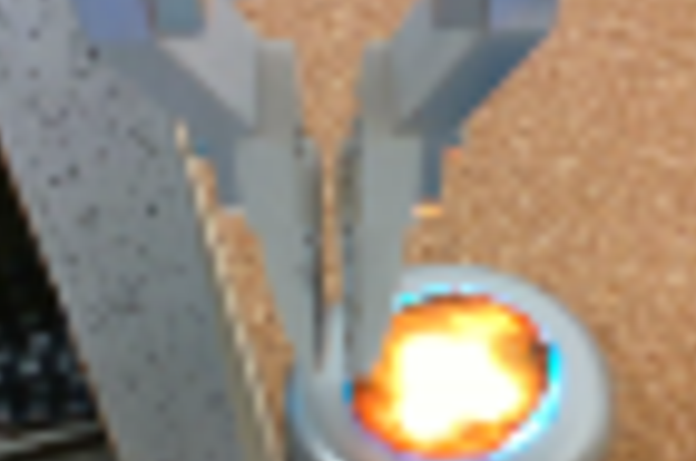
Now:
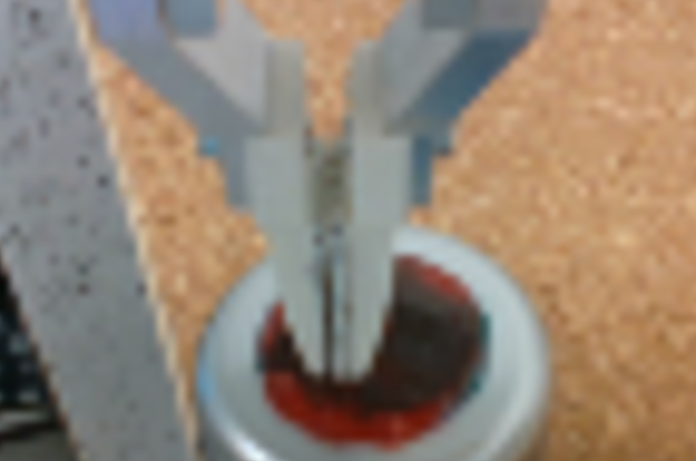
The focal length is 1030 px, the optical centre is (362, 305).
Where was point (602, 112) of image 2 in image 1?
[653, 160]
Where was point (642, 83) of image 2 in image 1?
[692, 131]
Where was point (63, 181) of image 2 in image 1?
[116, 205]
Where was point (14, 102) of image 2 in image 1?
[72, 130]
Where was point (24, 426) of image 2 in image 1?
[68, 443]
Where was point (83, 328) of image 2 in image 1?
[130, 348]
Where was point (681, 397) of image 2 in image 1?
out of view
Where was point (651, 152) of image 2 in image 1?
out of view
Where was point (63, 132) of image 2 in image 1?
[118, 158]
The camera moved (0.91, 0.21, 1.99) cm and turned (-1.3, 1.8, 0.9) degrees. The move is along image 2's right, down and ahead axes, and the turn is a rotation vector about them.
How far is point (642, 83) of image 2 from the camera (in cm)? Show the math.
In image 1: (692, 131)
Lens distortion: small
Without the rotation = (692, 131) rotated by (1.3, -1.8, -0.9) degrees = (655, 104)
Parallax in y = 104 - 83 = 21 px
Pixels from centre = 104 - 305 = -201 px
Depth = (focal length * move down - pixels from centre * move ahead) / parallax = (1030 * 0.21 - (-201) * 1.99) / 21 = (216.3 - (-399.99)) / 21 = 616.29 / 21 = 29.3 cm
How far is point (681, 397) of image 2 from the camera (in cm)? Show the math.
In image 1: out of view, so can't triangulate
Depth ≈ 22.8 cm
